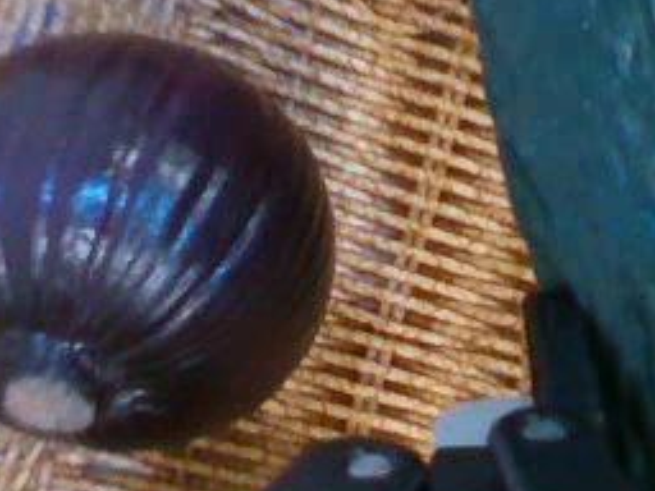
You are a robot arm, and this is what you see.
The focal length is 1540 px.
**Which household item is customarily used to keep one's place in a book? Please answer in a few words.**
A bookmark

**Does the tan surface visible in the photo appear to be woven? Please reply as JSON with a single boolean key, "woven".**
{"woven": true}

**What's the depth of the spot at pixel <95, 126> in this frame? No need to be exact.**
257 mm.

**what depth is the dark purple onion near <111, 239> at
No need to be exact.**
255 mm.

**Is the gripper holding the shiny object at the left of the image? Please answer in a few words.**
No, it is not.

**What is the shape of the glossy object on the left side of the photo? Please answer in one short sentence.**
The object is rounded, almost like a ball.

**Figure out whether the spot at pixel <423, 264> or the spot at pixel <126, 233> is nearer the camera.**
The spot at pixel <126, 233>.

**What's the camera's distance to the spot near <620, 14>? No need to be exact.**
165 mm.

